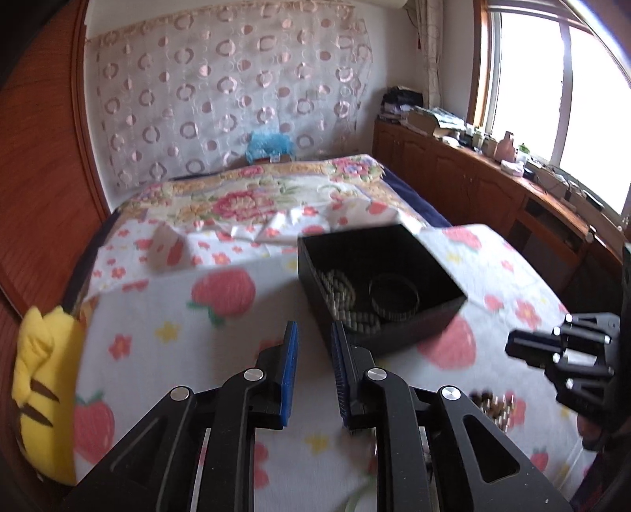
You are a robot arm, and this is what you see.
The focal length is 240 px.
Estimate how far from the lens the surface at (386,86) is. 167.2 cm, roughly.
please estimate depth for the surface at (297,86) Looks like 152.7 cm.
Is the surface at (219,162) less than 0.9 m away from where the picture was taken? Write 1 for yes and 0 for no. 0
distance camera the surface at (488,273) Depth: 29.6 cm.
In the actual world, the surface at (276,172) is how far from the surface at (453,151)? ~111.9 cm
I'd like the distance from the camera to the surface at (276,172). Estimated at 120.7 cm.
